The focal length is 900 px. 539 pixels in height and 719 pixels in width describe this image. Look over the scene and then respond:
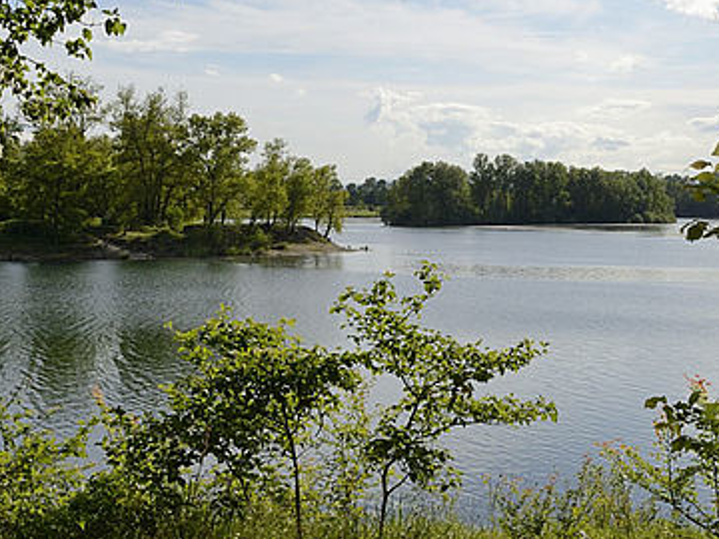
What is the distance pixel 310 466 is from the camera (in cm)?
676

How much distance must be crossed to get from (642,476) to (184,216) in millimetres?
59468

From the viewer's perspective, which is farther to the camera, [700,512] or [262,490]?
[700,512]

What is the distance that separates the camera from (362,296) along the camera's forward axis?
609 cm

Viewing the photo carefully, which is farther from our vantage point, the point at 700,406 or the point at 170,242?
the point at 170,242

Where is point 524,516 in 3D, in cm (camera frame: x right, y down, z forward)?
(161, 235, 882)

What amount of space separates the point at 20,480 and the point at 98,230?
6010 cm

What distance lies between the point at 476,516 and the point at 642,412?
265 inches

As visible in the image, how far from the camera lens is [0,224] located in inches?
2359

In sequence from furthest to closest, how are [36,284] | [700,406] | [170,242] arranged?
1. [170,242]
2. [36,284]
3. [700,406]

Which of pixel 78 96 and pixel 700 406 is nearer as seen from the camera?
pixel 700 406

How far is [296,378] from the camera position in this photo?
550cm

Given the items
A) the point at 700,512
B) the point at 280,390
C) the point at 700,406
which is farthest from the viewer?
the point at 700,512

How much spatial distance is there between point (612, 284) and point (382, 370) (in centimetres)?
3974

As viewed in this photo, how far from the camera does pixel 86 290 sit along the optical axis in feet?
126

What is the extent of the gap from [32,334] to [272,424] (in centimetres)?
2200

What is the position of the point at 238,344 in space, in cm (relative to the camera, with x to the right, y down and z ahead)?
(-72, 44, 563)

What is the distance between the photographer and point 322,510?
6426 millimetres

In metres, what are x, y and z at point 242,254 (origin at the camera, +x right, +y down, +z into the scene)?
(-7.89, -1.21, 63.20)

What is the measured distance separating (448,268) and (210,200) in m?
21.4

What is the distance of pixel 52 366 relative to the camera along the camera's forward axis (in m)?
21.3

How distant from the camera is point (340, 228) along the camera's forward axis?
79699 millimetres

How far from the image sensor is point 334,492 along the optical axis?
256 inches
